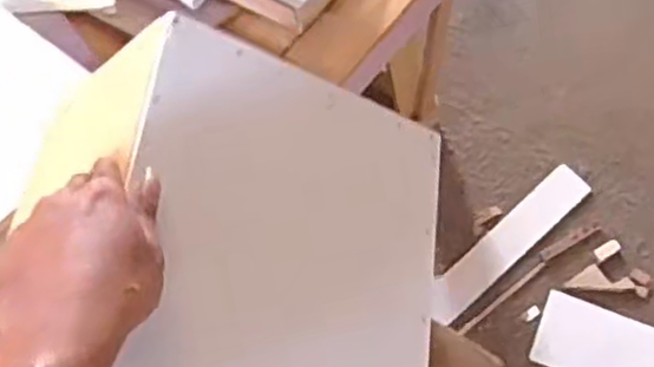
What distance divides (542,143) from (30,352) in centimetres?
149.5

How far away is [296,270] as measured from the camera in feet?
1.88

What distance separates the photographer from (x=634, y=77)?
1.78 meters

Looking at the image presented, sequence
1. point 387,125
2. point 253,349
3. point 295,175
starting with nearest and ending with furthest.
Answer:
point 253,349 → point 295,175 → point 387,125

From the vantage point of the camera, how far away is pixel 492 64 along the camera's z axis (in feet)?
5.72

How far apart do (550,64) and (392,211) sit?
121.7 centimetres

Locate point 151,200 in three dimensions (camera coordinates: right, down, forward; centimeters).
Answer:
(-10.6, 1.1, 50.7)

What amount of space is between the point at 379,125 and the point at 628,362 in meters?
1.05

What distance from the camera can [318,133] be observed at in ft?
2.04

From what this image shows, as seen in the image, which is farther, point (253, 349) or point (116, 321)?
point (253, 349)

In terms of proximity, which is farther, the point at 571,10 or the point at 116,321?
the point at 571,10

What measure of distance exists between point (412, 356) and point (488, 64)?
4.142 feet

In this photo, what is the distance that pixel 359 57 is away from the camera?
1.18 m

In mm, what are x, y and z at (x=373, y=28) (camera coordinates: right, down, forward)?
(72, -224, 1190)

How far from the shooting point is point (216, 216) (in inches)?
21.95

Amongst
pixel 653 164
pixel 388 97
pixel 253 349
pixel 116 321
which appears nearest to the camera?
pixel 116 321

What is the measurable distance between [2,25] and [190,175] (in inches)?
20.27

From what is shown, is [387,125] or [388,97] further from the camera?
[388,97]

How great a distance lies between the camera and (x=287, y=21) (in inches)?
44.66

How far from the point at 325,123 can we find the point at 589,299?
3.578 ft

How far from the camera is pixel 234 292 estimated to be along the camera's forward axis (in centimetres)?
54.8

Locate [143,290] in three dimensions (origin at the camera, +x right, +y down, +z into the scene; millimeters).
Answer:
(-96, 58, 436)

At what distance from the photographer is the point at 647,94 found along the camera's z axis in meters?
1.79
